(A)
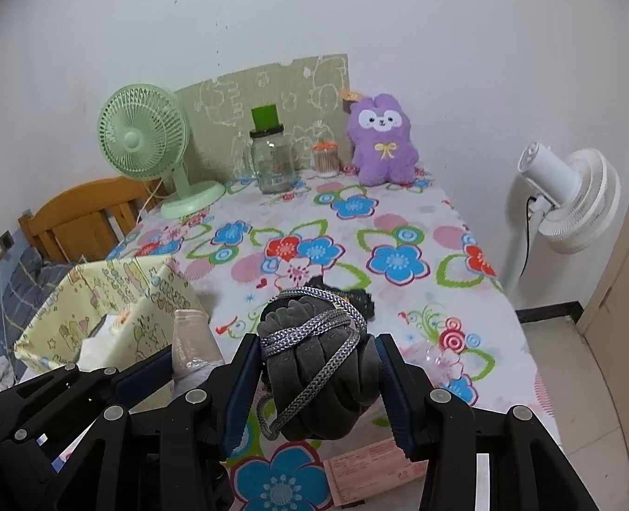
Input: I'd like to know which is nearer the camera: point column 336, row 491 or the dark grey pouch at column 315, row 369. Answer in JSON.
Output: {"estimate": "dark grey pouch at column 315, row 369"}
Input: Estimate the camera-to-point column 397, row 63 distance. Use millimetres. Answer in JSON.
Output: {"estimate_mm": 525}
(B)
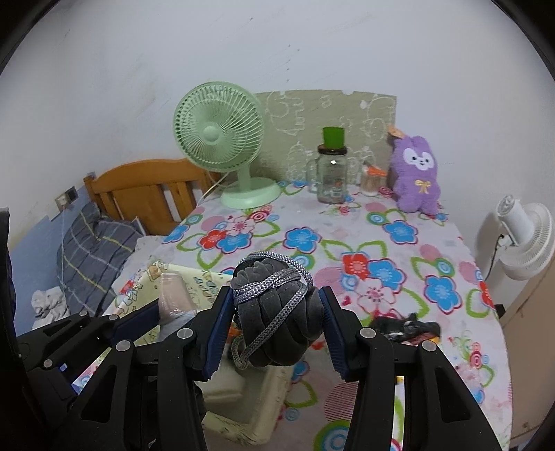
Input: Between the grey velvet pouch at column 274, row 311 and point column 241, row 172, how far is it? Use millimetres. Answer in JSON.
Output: {"estimate_mm": 502}
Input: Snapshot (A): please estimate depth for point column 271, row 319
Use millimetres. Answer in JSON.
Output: {"estimate_mm": 112}
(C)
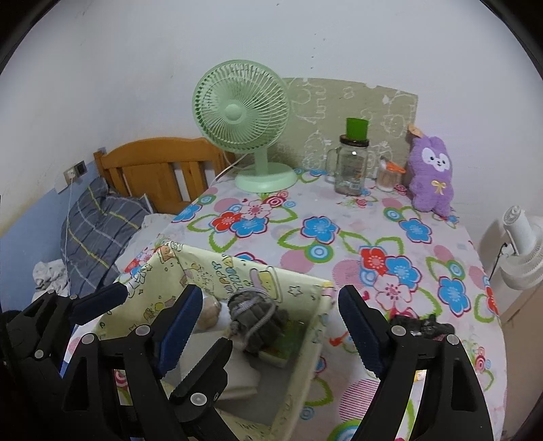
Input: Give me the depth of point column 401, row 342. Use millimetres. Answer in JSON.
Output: {"estimate_mm": 61}
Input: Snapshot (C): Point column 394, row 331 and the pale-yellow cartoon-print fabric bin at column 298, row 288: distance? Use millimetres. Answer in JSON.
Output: {"estimate_mm": 123}
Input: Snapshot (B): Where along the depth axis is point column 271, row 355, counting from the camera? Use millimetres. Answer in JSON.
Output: {"estimate_mm": 91}
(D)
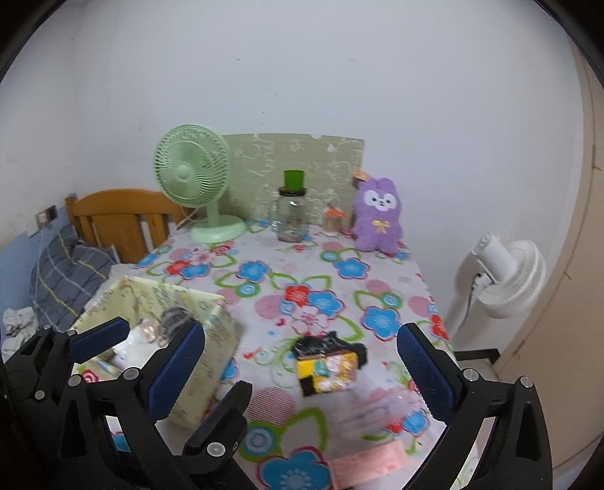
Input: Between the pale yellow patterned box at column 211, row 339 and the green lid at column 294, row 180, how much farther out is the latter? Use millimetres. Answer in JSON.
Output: {"estimate_mm": 313}
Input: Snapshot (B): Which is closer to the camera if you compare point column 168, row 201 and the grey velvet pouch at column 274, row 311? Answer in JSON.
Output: {"estimate": "grey velvet pouch at column 274, row 311"}
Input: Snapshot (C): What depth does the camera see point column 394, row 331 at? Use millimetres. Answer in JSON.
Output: {"estimate_mm": 69}
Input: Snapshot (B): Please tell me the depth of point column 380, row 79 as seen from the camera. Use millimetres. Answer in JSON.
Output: {"estimate_mm": 426}
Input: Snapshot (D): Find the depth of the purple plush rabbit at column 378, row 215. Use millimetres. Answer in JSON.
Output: {"estimate_mm": 566}
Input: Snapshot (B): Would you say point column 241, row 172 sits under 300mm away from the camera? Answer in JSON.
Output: {"estimate": false}
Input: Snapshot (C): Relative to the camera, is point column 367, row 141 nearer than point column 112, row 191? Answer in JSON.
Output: {"estimate": true}
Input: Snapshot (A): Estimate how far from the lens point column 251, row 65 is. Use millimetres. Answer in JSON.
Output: {"estimate_mm": 552}
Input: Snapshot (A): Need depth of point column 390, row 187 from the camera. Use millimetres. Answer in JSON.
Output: {"estimate_mm": 538}
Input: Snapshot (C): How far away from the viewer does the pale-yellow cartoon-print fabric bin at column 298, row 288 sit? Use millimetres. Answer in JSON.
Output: {"estimate_mm": 189}
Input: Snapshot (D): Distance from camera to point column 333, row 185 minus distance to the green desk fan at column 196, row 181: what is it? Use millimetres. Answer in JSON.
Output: {"estimate_mm": 186}
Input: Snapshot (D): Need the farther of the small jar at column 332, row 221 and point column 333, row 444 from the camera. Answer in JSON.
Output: {"estimate": "small jar at column 332, row 221"}
